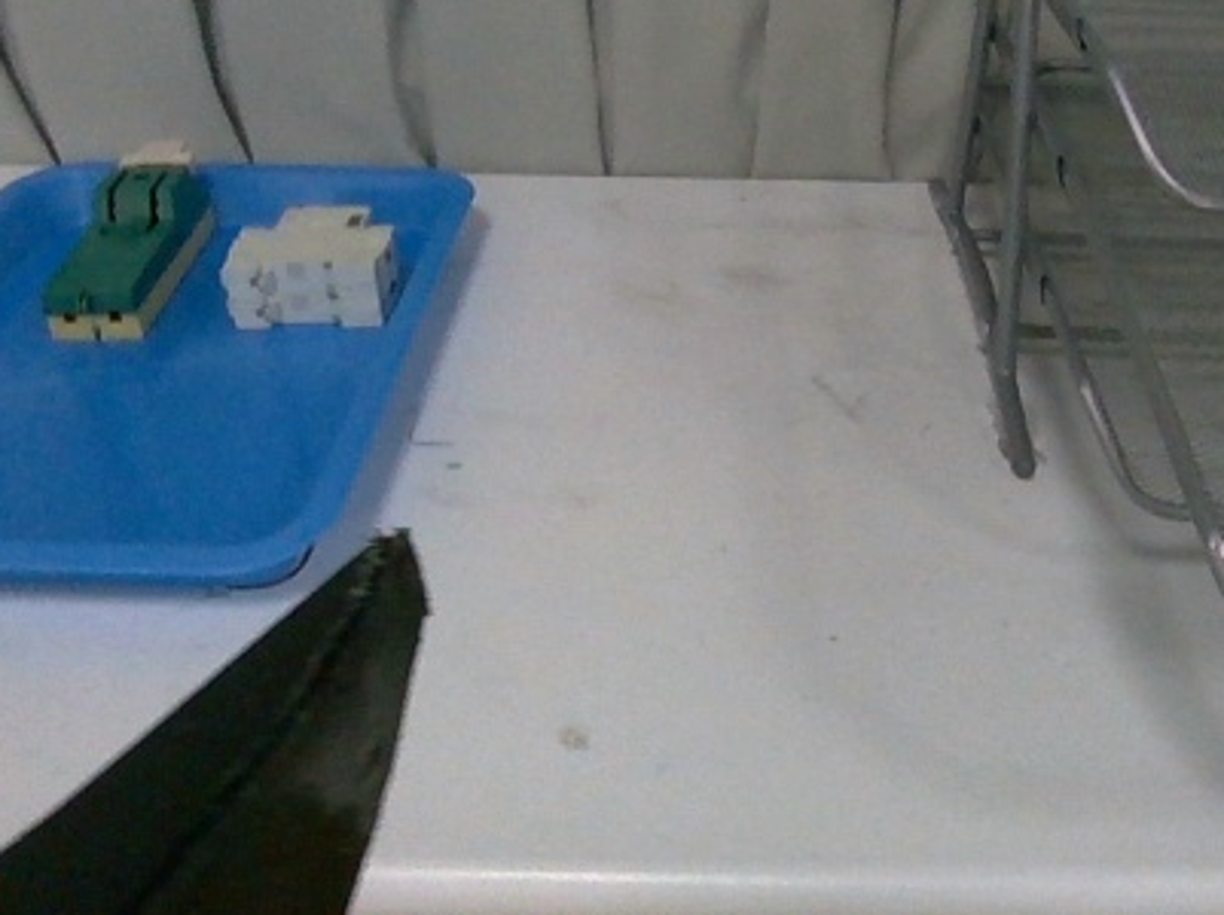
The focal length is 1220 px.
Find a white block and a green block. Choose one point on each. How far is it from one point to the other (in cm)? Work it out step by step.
White block: pixel (312, 272), depth ≈ 57.8 cm
Green block: pixel (123, 254), depth ≈ 59.6 cm
Gap across the image ≈ 10.0 cm
Depth gap = 59.6 - 57.8 = 1.8 cm
Straight-line distance = sqrt(gap across the image^2 + depth gap^2) = sqrt(10.0^2 + 1.8^2) = 10.2 cm
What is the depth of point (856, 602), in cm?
45.1
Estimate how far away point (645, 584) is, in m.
0.46
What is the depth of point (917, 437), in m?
0.53
